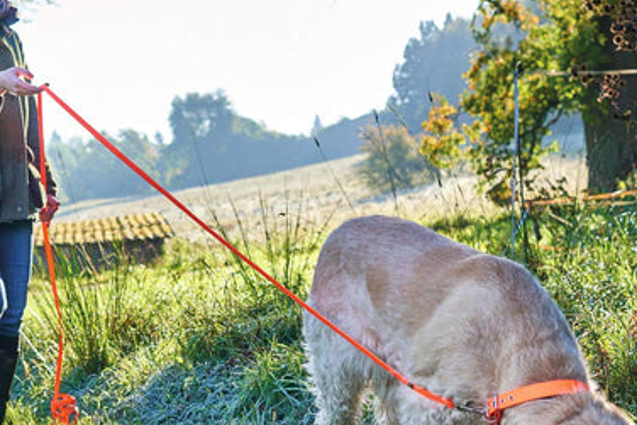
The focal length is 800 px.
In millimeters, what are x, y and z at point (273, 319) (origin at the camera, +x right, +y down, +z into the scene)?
(-278, 654, 4856)

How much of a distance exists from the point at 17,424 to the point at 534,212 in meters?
3.61

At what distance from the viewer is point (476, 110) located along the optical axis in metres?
9.66

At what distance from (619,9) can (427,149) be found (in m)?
4.76

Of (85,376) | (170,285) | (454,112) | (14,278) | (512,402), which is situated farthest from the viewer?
(454,112)

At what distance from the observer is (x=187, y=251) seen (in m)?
8.44

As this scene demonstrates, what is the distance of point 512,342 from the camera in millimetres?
2686

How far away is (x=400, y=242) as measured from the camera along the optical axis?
3296mm

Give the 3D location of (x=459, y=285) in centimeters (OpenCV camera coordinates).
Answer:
(50, 26, 291)

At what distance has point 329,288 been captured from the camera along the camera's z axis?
3.42 metres

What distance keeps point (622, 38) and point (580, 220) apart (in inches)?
84.2

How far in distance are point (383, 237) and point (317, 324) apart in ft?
1.50

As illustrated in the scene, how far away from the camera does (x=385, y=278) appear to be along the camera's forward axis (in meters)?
3.20

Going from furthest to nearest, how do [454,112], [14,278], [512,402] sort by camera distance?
[454,112] > [14,278] > [512,402]

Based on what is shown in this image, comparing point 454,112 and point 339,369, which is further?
point 454,112

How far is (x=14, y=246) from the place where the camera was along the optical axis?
400 cm

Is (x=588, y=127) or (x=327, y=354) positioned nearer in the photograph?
(x=327, y=354)

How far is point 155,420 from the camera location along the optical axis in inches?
165

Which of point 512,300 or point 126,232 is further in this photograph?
point 126,232

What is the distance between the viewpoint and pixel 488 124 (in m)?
9.36

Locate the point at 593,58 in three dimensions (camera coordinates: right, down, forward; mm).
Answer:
(2833, -1580, 8807)

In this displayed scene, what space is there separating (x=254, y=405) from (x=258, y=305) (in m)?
1.11

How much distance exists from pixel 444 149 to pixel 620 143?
1826 mm
